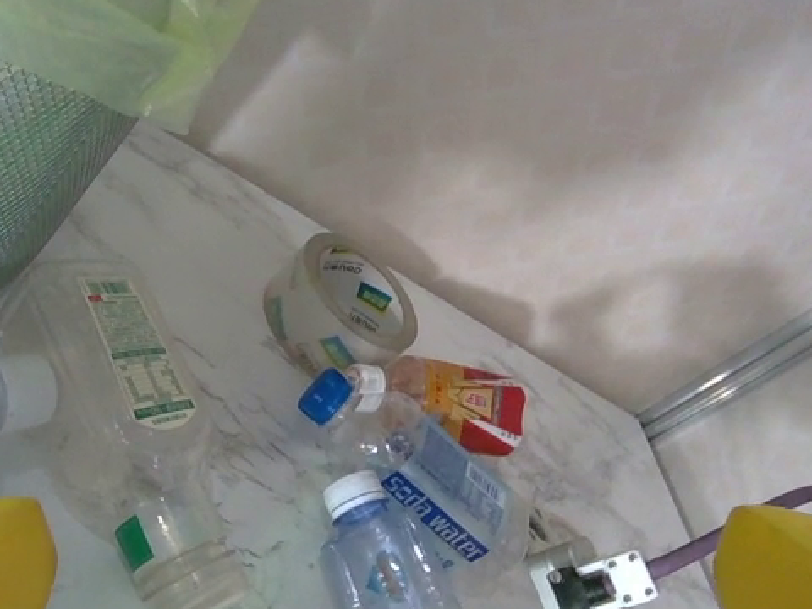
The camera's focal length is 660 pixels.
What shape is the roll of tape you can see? a round ring
Would the gripper still be short of the red-label bottle at (467, 408) after advancing 20 cm in the direction it points? (Y/N) Y.
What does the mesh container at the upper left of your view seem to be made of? metal mesh
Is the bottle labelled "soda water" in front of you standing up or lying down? lying down
